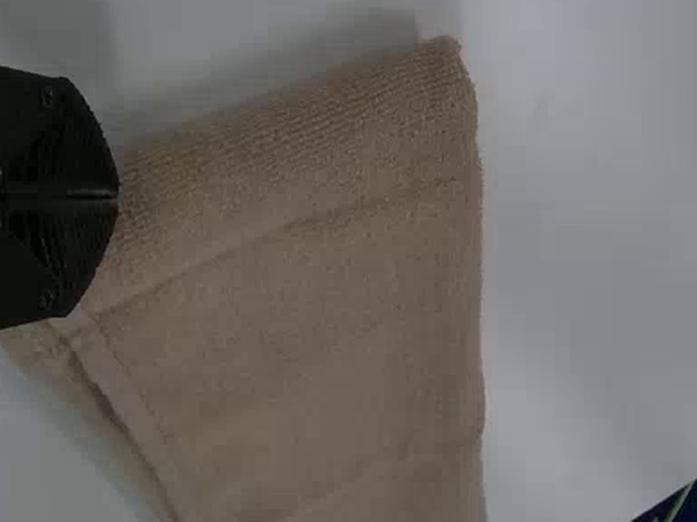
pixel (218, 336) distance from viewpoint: 11 inches
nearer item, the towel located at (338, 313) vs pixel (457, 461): the towel located at (338, 313)
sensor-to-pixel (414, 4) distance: 10 inches
